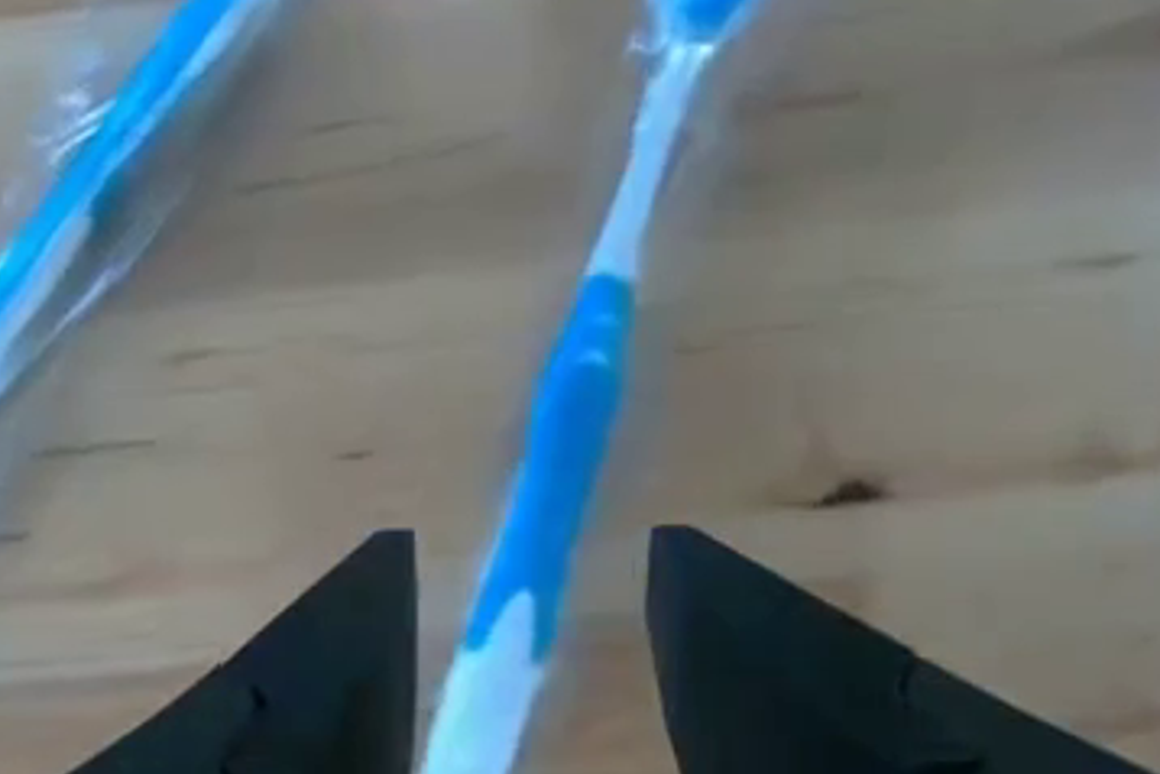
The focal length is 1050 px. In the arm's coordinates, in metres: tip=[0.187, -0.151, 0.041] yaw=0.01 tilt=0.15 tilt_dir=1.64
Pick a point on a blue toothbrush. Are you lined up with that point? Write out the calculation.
Blue toothbrush: at (597, 387)
Where the gripper would land: (517, 425)
Offset right in the picture ~ 0.013 m
Offset up in the picture ~ 0.006 m
Picture right, in the arm's axes = (cos(yaw), sin(yaw)) = (cos(0.01), sin(0.01)) = (1.000, 0.010)
Picture up, in the arm's axes = (-sin(yaw), cos(yaw)) = (-0.010, 1.000)
Move = offset right * picture right + offset up * picture up = 0.013 * (1.000, 0.010) + 0.006 * (-0.010, 1.000) = (0.013, 0.006) m
Target = tip + move = (0.187, -0.151) + (0.013, 0.006) = (0.200, -0.145) m
Distance to move = sqrt(0.013**2 + 0.006**2) = 0.014 m
Lined up (within 0.02 m)? 0.014 < 0.02, so yes
